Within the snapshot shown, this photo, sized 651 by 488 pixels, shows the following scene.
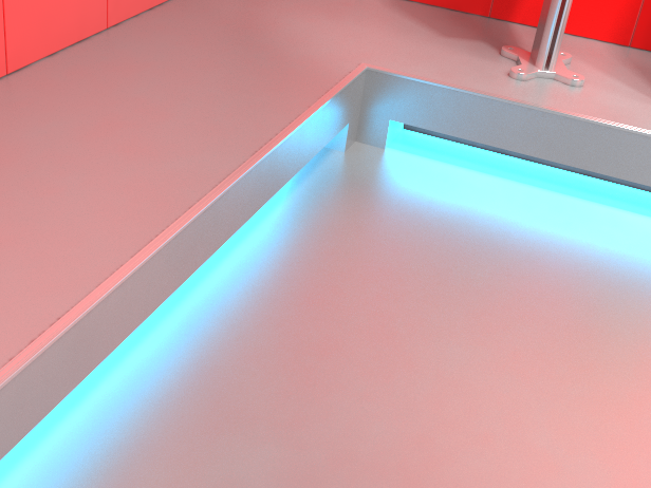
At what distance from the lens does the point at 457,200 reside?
2748 mm

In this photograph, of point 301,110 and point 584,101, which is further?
point 584,101

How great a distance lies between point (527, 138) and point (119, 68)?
1.21 m

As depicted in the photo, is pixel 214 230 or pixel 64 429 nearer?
pixel 64 429

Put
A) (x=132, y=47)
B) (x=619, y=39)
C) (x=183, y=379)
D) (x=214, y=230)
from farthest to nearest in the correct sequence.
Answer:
(x=619, y=39), (x=132, y=47), (x=214, y=230), (x=183, y=379)

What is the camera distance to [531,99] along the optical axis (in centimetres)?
281

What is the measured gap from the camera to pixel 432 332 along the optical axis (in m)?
2.16

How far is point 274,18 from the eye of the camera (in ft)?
10.5

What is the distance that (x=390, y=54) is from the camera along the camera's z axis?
9.92 ft

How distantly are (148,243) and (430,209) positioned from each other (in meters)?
1.05

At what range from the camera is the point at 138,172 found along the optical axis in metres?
2.12

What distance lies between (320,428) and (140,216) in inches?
22.8

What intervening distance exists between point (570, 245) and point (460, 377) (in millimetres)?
736

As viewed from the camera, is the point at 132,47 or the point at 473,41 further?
the point at 473,41

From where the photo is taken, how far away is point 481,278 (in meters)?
2.39

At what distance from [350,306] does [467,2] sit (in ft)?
5.64

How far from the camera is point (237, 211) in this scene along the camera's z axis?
2208 mm

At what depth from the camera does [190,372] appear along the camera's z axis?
192 centimetres

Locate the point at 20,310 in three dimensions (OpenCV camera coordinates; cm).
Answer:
(-54, 12, 162)

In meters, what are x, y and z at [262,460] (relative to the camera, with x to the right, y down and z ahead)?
(-0.12, 0.40, 1.73)

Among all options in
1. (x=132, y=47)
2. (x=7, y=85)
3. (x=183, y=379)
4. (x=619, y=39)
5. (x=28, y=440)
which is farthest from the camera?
(x=619, y=39)

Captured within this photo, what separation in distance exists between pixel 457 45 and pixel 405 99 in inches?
15.8

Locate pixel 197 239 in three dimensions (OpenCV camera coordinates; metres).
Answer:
(-0.28, -0.01, 2.03)
